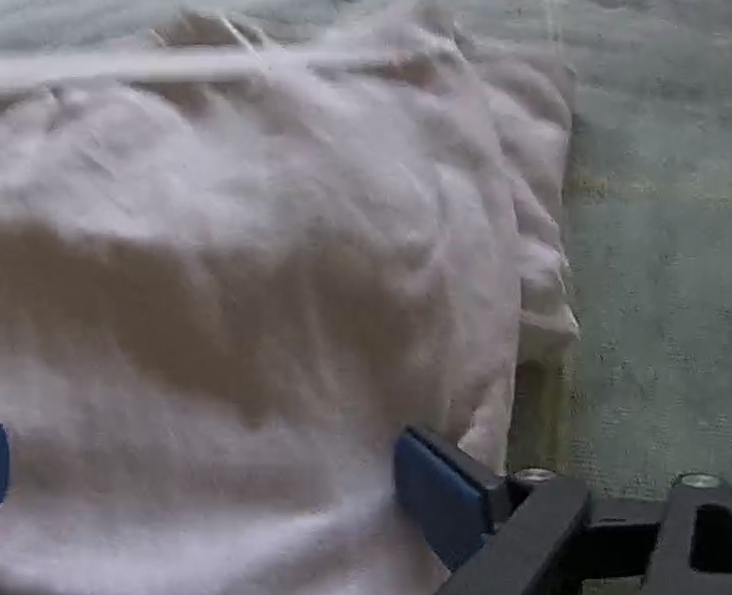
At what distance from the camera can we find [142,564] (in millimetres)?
147

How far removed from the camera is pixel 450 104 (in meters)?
0.241

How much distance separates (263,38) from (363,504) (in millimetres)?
237

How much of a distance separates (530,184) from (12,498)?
168 mm

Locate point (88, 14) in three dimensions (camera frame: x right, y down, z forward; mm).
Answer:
(-152, -161, 385)

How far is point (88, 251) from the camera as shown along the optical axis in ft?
0.643

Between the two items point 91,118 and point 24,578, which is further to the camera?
point 91,118

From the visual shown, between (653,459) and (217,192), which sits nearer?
(653,459)

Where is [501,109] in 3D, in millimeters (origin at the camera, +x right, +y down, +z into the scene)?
(48, -63, 252)

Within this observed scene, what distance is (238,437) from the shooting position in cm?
16.8

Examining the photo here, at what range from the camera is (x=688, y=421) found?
17.8 centimetres

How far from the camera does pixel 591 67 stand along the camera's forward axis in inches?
12.27

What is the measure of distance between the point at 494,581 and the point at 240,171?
0.553 feet

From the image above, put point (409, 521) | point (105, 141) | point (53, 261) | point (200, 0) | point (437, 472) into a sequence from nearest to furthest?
point (437, 472) < point (409, 521) < point (53, 261) < point (105, 141) < point (200, 0)

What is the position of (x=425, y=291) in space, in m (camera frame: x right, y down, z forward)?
(0.015, -0.001, 0.189)

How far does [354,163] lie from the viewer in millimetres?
221

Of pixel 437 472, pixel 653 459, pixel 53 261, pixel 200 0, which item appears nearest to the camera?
pixel 437 472

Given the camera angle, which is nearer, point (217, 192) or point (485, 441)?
point (485, 441)

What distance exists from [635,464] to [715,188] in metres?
0.122

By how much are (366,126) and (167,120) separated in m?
0.070

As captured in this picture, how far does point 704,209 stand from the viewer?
237 mm

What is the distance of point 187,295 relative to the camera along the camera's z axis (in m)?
0.190

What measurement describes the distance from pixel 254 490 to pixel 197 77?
0.558 feet
